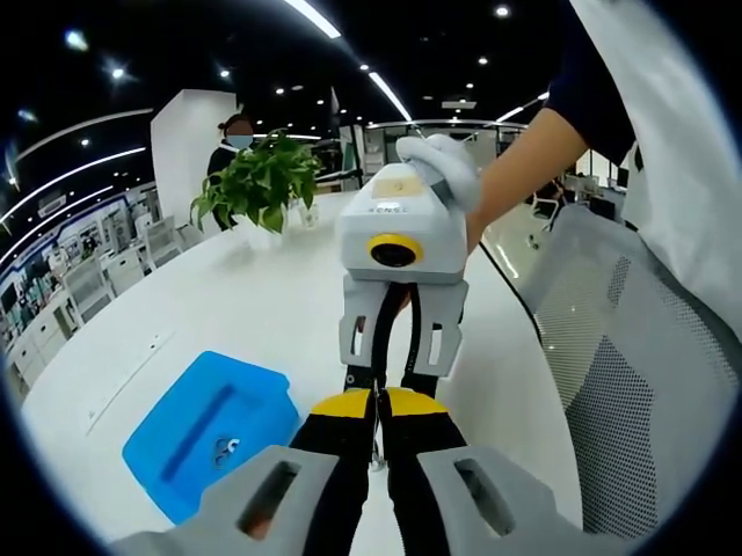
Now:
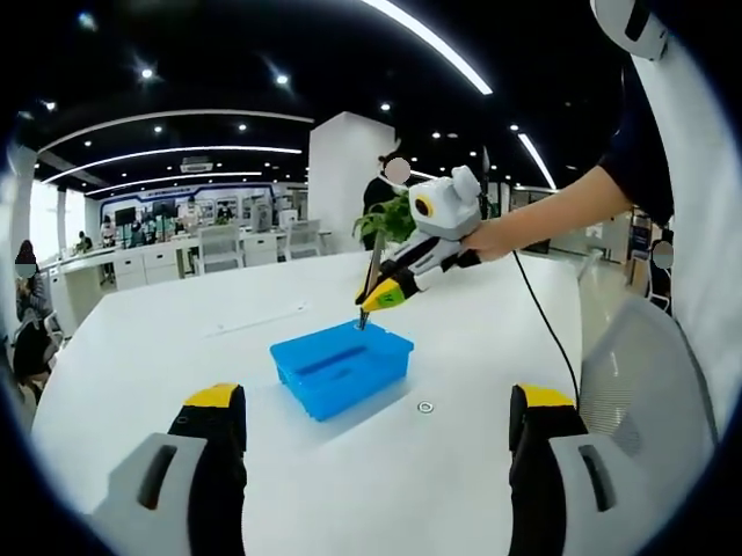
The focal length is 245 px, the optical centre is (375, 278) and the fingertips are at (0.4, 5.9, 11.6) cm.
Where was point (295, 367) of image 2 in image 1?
[158, 469]
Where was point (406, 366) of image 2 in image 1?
[293, 409]
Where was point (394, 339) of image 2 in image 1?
[262, 373]
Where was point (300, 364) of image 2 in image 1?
[163, 458]
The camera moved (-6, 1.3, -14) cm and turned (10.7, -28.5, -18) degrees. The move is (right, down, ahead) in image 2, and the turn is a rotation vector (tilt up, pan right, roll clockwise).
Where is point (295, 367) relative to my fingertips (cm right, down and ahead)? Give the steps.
Match in image 1: (158, 469)
Lens distortion: too large to triangulate
Estimated depth ≈ 32.6 cm
Right of the camera ≈ -11.8 cm
Down from the camera ≈ 13.0 cm
From the fingertips = (right, down, depth) - fingertips = (-11.8, 13.0, 32.6) - (0.4, 5.9, 11.6) = (-12.2, 7.1, 21.0) cm
If I closed now, would that point be between the fingertips? no
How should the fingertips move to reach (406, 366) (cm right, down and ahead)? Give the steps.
Match in image 1: (293, 409)
Lens distortion: large, but it has little effect on this depth
Without the rotation = (293, 409) rotated by (-10.7, 28.5, 18) degrees = (369, 446)
Shift in y = 446 - 366 = 80 px
Pixels from centre = 446 - 278 = 168 px
Depth = (focal length * move down - pixels from centre * move ahead) / shift = (245 * 1.3 - 168 * (-14)) / 80 = (318.5 - (-2352)) / 80 = 2670.5 / 80 = 33.4 cm
Right of the camera ≈ 4.4 cm
Down from the camera ≈ 12.6 cm
From the fingertips = (right, down, depth) - fingertips = (4.4, 12.6, 33.4) - (0.4, 5.9, 11.6) = (4.0, 6.7, 21.8) cm
If I closed now, would that point be between the fingertips? no
